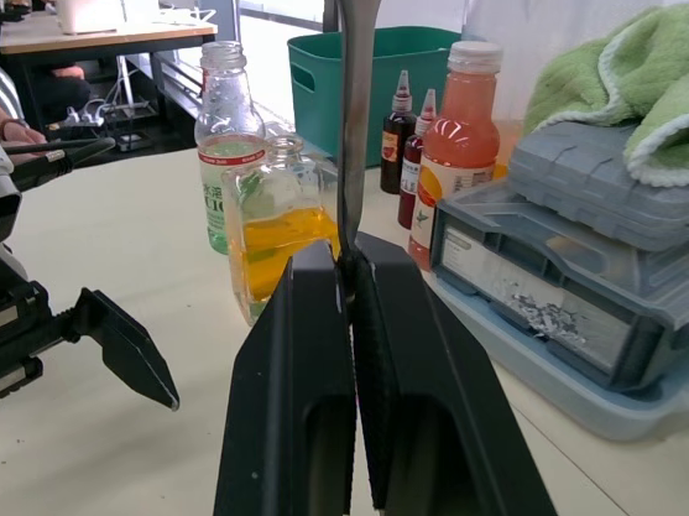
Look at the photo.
Estimate where the juice bottle is relative to the camera in 3D, returning x, y, z in cm with axes x right, y up, z backward.
13.7, 6.2, -39.4
